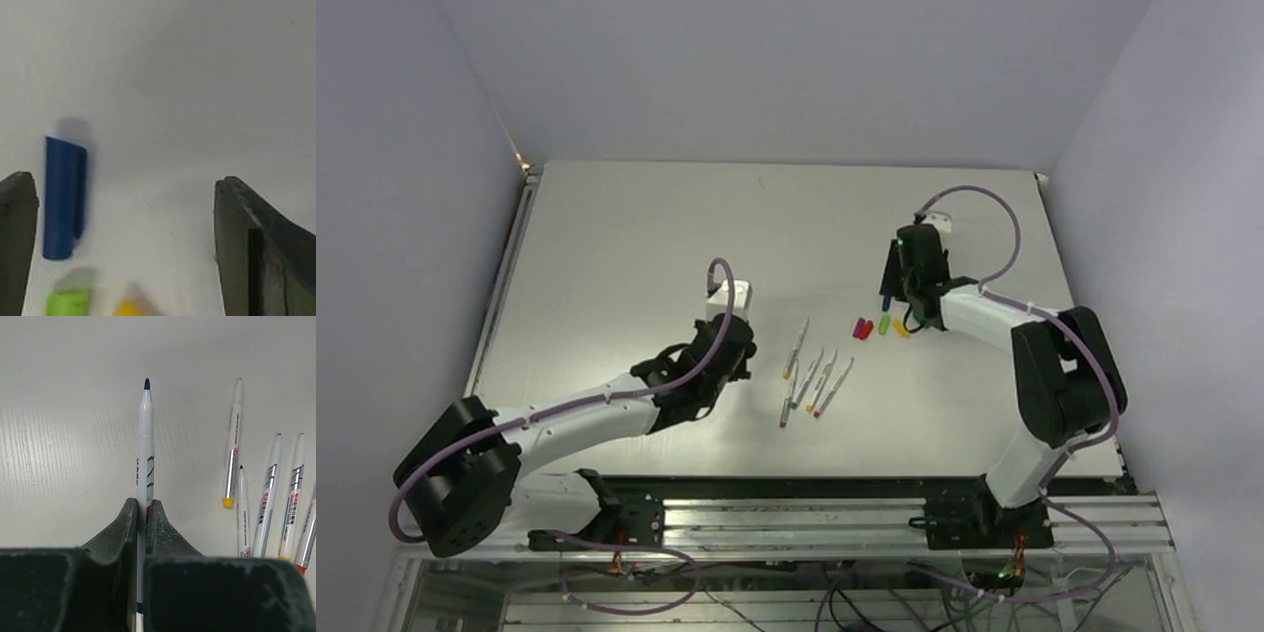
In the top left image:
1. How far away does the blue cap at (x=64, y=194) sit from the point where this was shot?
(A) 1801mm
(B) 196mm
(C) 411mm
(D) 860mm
B
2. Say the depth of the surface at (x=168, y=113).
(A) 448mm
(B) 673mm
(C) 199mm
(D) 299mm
C
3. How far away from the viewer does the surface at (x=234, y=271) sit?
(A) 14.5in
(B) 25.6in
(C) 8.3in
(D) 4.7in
D
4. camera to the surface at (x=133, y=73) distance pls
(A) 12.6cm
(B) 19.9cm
B
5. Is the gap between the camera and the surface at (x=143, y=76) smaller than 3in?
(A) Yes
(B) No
B
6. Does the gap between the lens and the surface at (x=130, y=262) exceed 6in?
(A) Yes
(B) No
A
